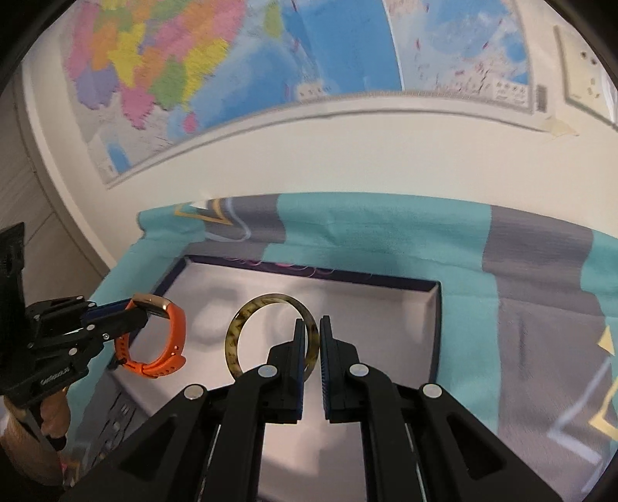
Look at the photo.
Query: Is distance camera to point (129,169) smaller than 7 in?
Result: no
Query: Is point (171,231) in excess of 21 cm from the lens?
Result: yes
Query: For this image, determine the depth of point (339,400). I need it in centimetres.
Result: 6.6 cm
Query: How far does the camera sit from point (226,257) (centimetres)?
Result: 25.6 cm
